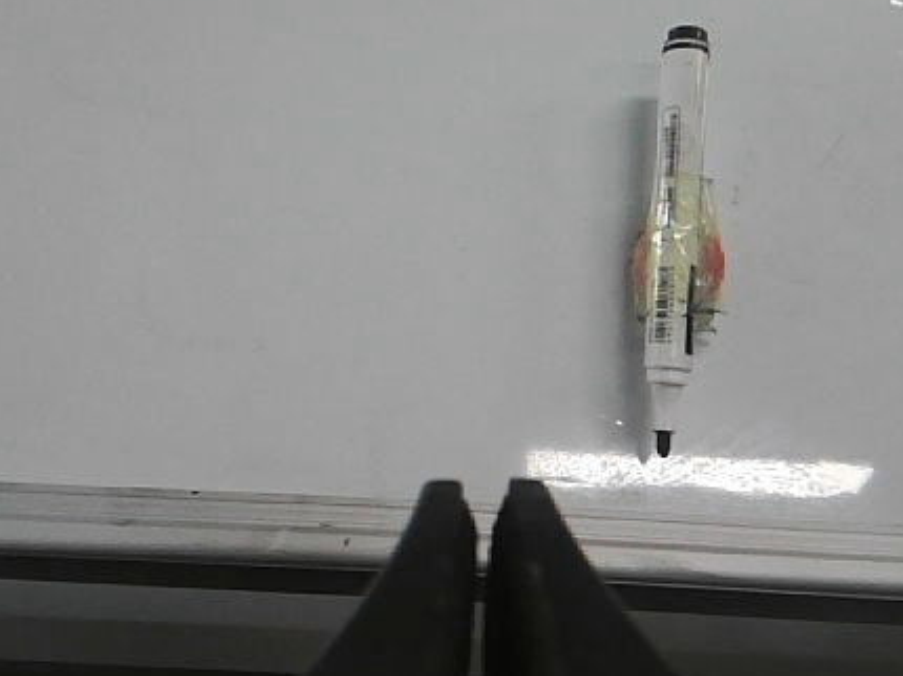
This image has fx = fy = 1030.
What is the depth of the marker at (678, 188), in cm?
32.7
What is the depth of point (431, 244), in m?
0.342
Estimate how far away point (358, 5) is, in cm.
36.5
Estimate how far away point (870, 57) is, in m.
0.366
